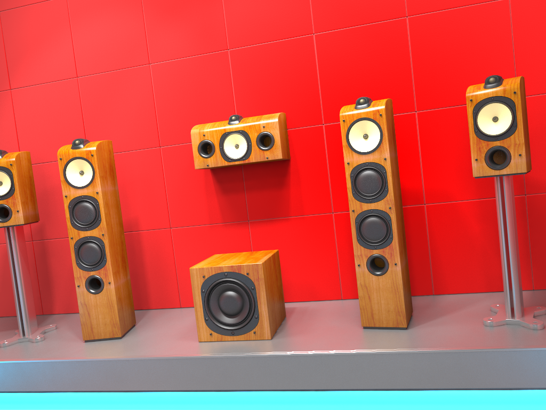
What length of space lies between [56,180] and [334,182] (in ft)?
5.88

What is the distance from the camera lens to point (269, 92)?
8.86 feet

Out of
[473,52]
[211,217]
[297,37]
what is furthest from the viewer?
[211,217]

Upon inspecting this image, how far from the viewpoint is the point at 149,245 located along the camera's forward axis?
295 cm

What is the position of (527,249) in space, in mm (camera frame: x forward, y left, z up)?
(2461, -1325, -232)

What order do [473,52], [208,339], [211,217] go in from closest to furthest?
[208,339] < [473,52] < [211,217]

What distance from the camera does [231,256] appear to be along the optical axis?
2.44 meters

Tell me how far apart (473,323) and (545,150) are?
1.00 metres

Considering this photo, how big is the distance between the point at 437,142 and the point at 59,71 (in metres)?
2.33

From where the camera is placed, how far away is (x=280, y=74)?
268 centimetres

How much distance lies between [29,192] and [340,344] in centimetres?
190

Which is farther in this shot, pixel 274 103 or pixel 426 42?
pixel 274 103

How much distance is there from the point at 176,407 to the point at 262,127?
1.42 meters

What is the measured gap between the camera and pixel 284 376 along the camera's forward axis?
1983 mm

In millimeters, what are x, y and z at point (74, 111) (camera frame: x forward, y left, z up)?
(2991, 1256, 589)

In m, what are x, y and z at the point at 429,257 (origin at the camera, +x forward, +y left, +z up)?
(2.58, -0.85, -0.28)

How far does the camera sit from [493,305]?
2.24 meters

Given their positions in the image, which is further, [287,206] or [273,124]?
[287,206]

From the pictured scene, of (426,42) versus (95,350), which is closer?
(95,350)

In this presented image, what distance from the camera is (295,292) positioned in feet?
9.06

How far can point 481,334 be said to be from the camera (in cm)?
195

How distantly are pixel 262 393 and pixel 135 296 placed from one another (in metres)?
1.19

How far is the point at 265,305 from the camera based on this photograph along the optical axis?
2164 millimetres
